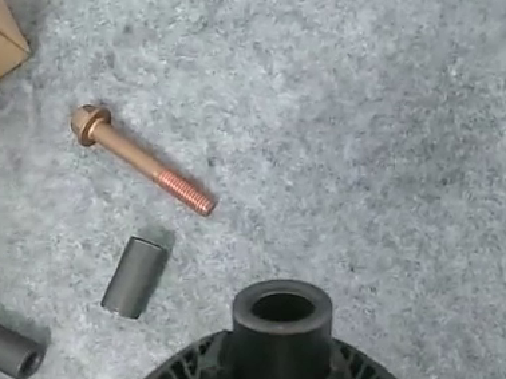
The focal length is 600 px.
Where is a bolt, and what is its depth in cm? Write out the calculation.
Location: (93, 127)
Opposite edges: (73, 114), (206, 192)
Apparent size = √((206 − 73)² + (192 − 114)²) = 154 px
True size ≈ 6.9 cm
Distance from the camera = focal length × true size ÷ apparent size = 600 × 6.9 ÷ 154 = 26.9 cm
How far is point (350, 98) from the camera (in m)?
0.28
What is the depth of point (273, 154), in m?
0.28
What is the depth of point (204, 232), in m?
0.28
